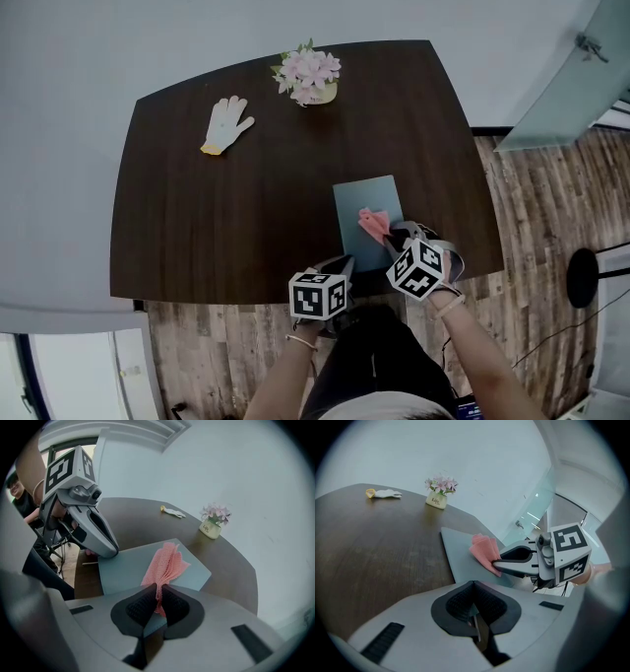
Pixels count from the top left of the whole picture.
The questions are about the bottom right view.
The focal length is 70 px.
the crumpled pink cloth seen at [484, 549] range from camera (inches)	6.7
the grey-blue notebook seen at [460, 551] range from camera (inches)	6.9
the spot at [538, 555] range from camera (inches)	4.9
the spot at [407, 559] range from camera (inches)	4.0
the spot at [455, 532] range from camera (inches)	9.0
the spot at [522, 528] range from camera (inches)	44.8
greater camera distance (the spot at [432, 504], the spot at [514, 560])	spot at [432, 504]
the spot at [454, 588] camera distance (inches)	3.1
